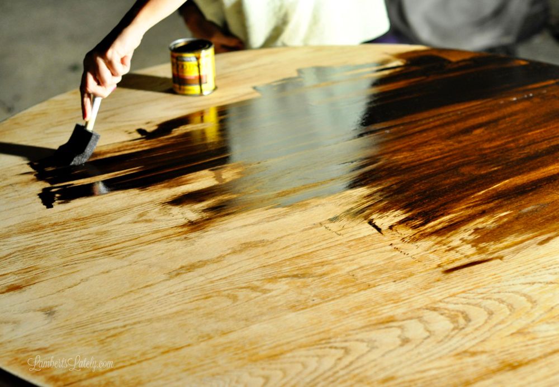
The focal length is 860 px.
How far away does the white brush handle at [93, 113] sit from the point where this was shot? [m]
1.222 m.
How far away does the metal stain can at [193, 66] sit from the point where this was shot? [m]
1.335 m.
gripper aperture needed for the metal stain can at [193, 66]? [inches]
2.6 in.
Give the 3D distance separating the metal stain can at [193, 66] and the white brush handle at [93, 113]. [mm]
191 mm.
